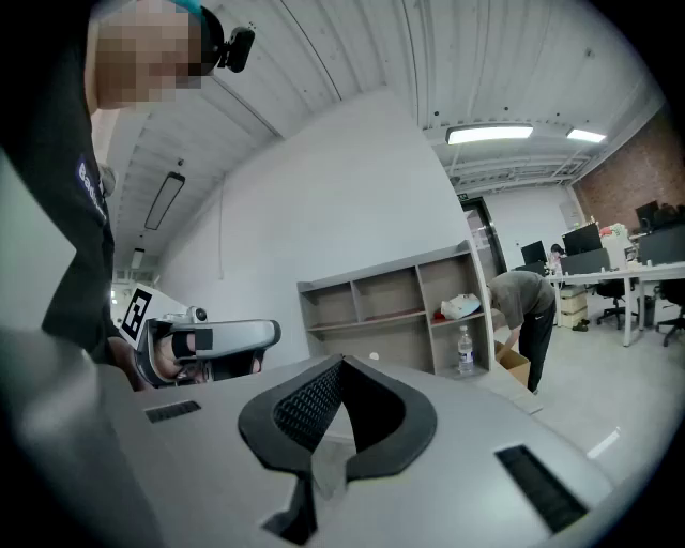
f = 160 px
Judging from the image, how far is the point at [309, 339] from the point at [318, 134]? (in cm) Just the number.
151.9

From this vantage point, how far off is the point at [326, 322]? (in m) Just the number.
0.920

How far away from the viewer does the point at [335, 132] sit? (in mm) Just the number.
1016

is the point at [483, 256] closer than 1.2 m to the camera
No.

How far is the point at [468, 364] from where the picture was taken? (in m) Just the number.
0.567

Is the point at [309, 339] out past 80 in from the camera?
No.

